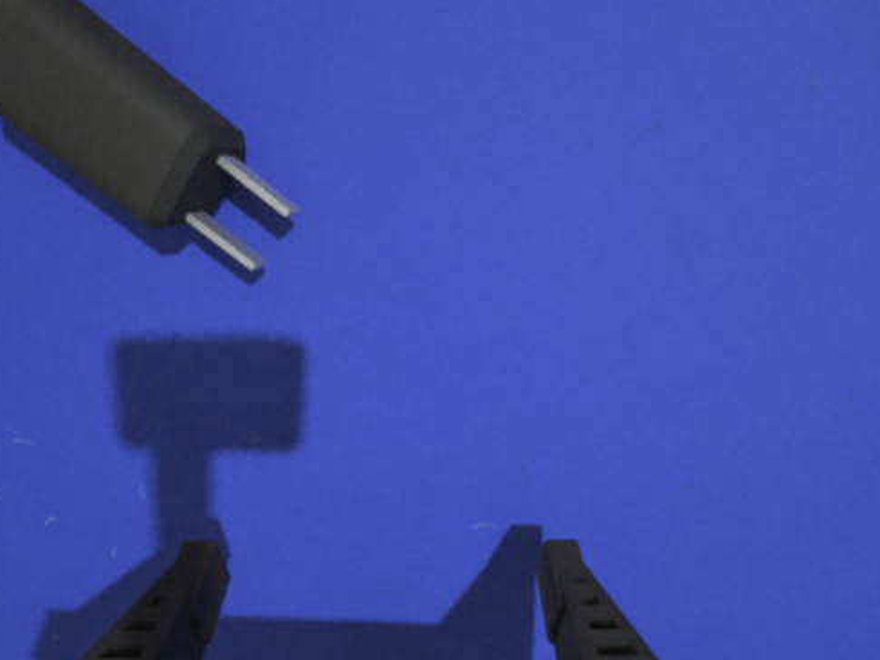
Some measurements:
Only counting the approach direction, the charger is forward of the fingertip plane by 2.6 cm.
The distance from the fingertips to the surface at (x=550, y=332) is 6.5 cm.
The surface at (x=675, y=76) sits 11.6 cm from the gripper's fingertips.
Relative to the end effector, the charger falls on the left.
